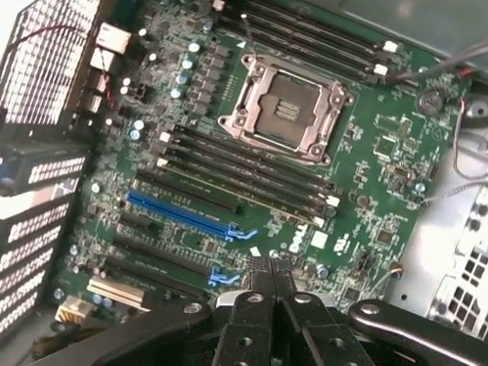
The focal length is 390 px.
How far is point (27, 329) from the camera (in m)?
0.305
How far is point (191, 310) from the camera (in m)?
0.098
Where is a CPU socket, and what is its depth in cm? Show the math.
Location: (288, 110)
Edges: (241, 94), (334, 125)
Size in pixels = sqrt((334 - 241)^2 + (125 - 94)^2) = 98 px
Physical size: about 8.3 cm
Depth = focal length * physical size / size in pixels = 390 * 8.3 / 98 = 33.0 cm
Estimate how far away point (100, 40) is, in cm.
29.7
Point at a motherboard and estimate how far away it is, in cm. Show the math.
Location: (254, 137)
Edges: (84, 121), (422, 208)
Size in pixels = sqrt((422 - 84)^2 + (208 - 121)^2) = 349 px
Physical size: about 30.0 cm
Depth = focal length * physical size / size in pixels = 390 * 30.0 / 349 = 33.5 cm
